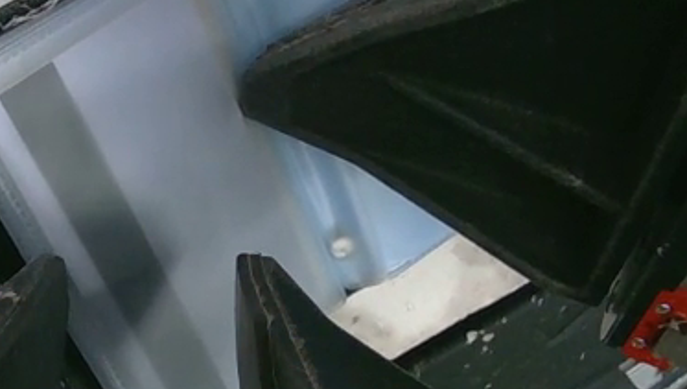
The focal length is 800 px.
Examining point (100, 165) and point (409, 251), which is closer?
point (100, 165)

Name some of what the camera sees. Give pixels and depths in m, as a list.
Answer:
- striped card (105, 201): 0.151 m

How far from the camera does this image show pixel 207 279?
0.563 feet

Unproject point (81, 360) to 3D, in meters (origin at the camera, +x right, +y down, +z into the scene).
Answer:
(-0.055, 0.035, 0.163)

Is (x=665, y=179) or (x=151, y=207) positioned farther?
(x=151, y=207)

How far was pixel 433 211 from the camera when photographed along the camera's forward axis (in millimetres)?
161

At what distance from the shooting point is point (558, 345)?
272 millimetres

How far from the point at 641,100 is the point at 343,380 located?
0.074 metres

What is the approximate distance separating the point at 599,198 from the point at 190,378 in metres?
0.089

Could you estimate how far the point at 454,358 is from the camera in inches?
9.64

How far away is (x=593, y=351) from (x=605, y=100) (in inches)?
6.53

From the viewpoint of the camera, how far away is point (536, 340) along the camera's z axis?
0.265 metres

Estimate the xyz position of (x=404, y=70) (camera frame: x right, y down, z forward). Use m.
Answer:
(0.010, -0.023, 0.150)

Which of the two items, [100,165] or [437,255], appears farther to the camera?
[437,255]

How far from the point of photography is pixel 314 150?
189mm

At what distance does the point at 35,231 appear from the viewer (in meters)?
0.142

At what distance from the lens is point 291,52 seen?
159 mm

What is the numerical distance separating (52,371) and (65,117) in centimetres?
4.9
